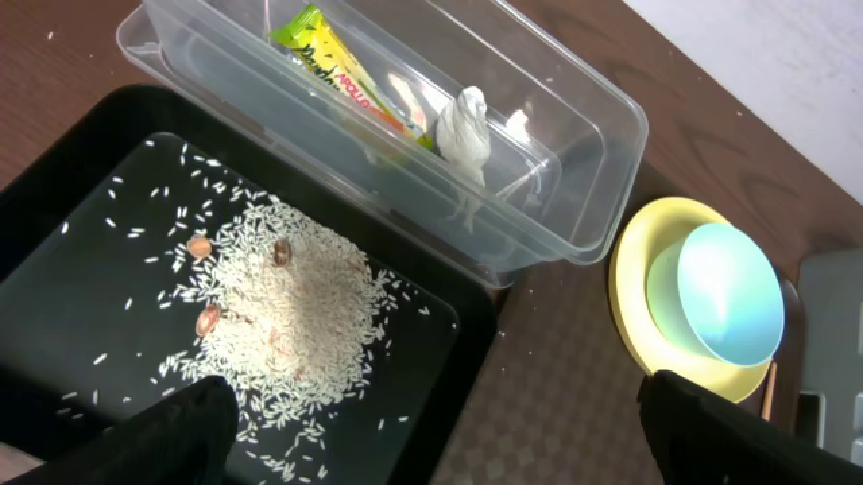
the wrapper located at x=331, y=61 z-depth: 334 mm
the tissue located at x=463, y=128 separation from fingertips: 274 mm
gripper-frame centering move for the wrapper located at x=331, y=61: 81 mm to the left, then 53 mm up
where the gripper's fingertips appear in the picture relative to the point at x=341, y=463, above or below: above
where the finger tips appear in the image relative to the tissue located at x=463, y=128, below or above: below
